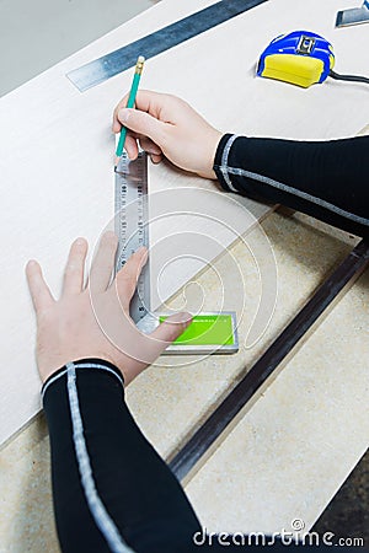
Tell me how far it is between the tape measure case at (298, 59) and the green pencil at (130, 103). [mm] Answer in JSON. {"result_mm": 242}
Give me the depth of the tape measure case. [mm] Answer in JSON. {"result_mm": 1231}
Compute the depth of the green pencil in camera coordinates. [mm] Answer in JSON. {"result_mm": 1150}
